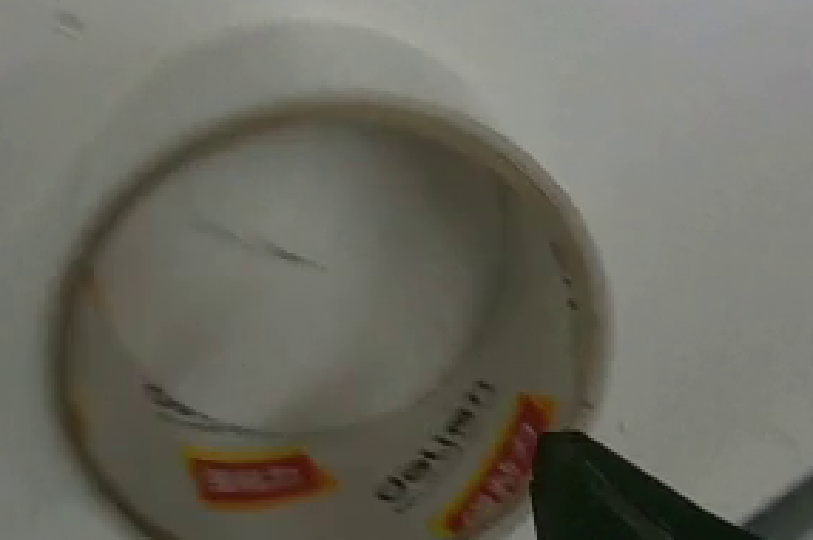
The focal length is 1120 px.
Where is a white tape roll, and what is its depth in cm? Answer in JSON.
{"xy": [334, 308], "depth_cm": 20.7}
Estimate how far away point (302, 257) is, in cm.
20.2
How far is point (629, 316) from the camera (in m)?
0.213
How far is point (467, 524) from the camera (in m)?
0.180
